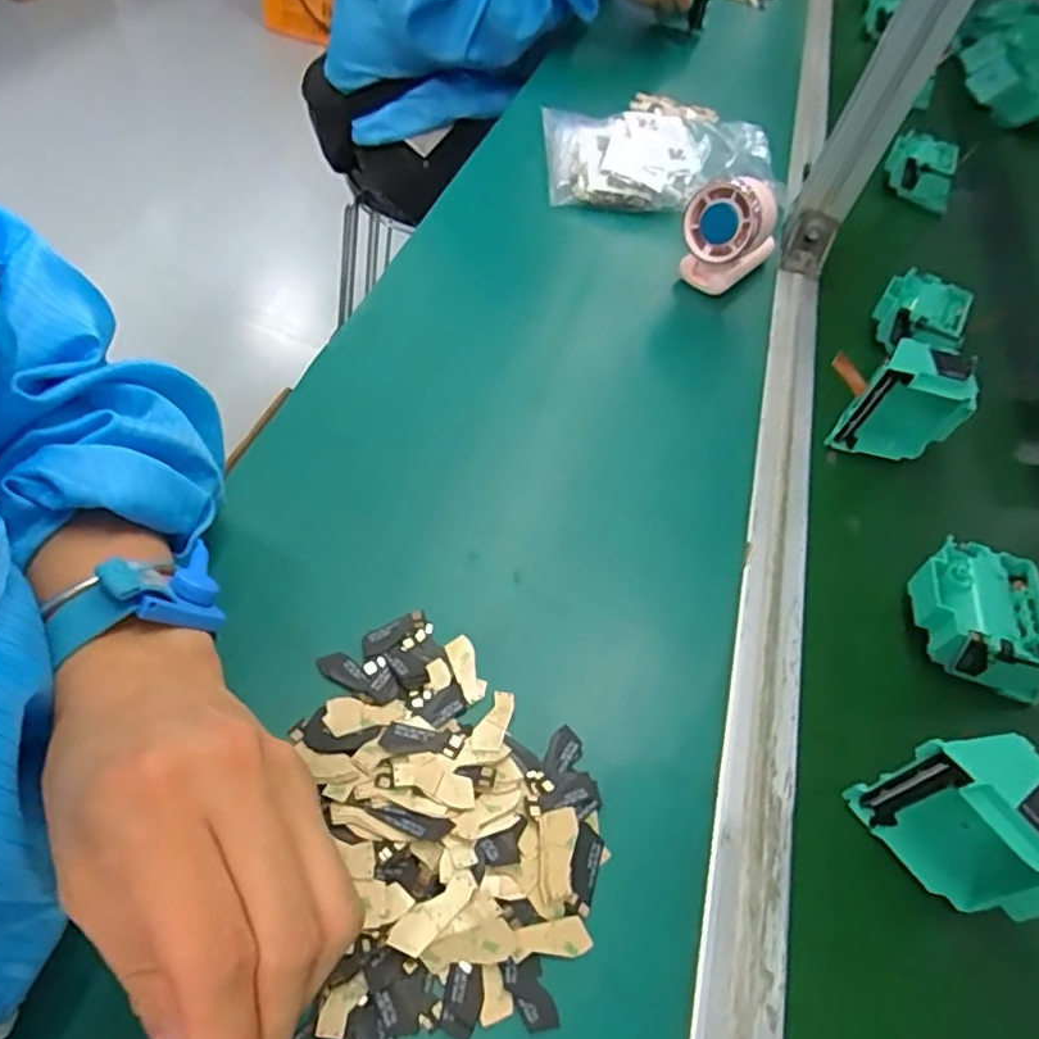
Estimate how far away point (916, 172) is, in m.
0.76
